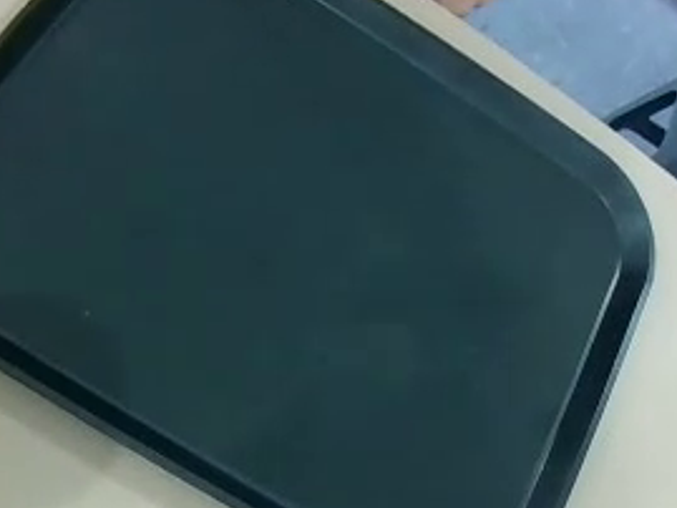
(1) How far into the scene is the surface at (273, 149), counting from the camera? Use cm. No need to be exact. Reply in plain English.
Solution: The surface at (273, 149) has a depth from the camera of 44 cm.
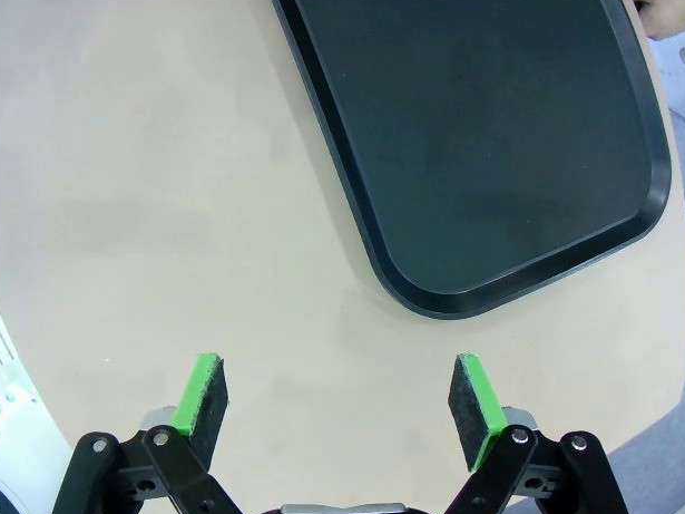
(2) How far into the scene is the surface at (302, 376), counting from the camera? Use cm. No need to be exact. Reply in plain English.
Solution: The surface at (302, 376) has a depth from the camera of 27 cm.
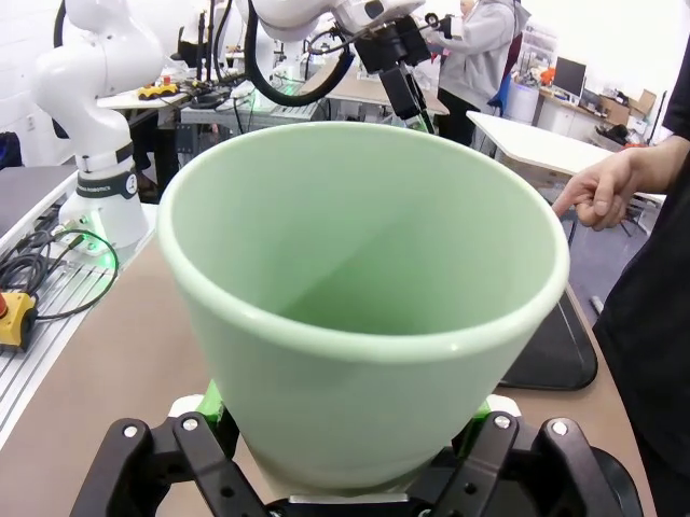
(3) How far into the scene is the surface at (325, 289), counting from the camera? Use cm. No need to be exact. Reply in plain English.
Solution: The surface at (325, 289) has a depth from the camera of 14 cm.
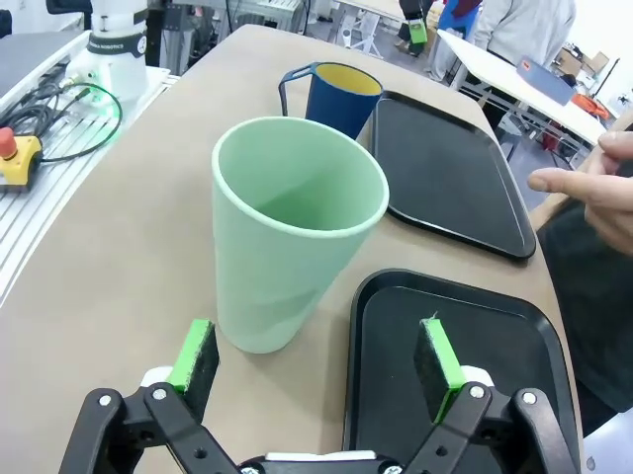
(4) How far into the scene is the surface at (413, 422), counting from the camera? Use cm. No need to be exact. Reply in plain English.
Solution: The surface at (413, 422) has a depth from the camera of 26 cm.
